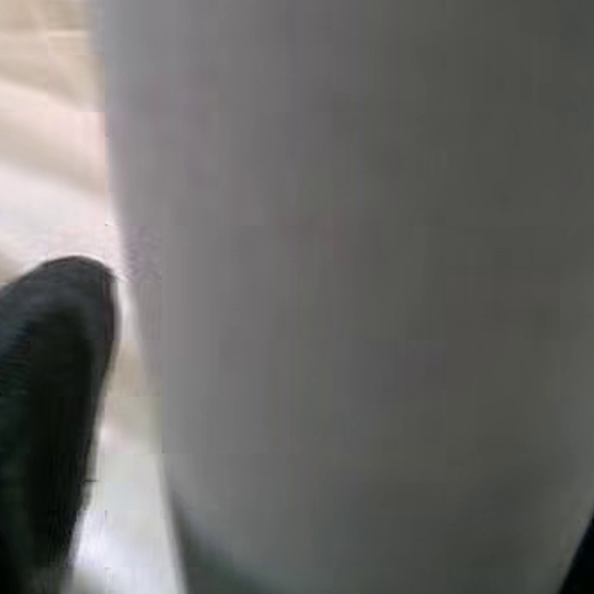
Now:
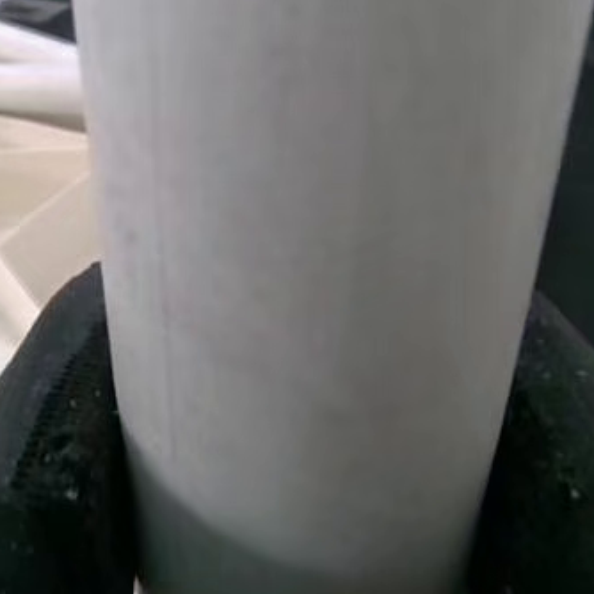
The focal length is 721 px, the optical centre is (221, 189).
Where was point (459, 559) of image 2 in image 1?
on the gripper
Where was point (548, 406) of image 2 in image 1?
on the gripper
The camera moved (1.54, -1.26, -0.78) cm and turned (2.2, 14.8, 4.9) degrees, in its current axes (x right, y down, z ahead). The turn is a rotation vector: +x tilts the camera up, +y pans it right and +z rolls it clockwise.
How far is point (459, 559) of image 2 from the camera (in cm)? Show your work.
In image 1: it moves with the camera, so can't triangulate
Depth by eye ≈ 6.4 cm
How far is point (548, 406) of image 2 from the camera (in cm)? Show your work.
In image 1: it moves with the camera, so can't triangulate
Depth by eye ≈ 6.1 cm
